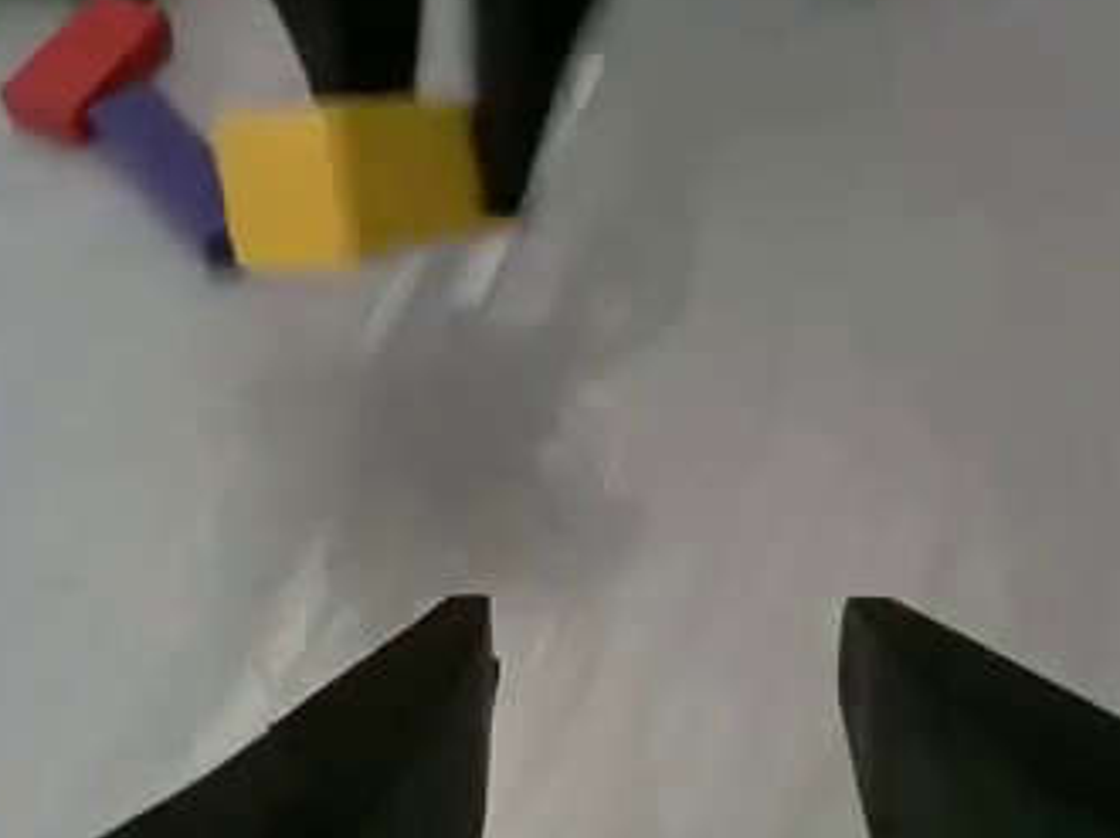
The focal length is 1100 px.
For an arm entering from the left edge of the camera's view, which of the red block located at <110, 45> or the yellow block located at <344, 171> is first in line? the red block
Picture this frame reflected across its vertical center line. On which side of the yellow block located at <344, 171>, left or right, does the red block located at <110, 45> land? right
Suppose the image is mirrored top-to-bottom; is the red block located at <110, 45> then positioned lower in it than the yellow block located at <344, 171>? yes
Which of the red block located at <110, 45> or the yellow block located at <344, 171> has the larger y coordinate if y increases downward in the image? the yellow block
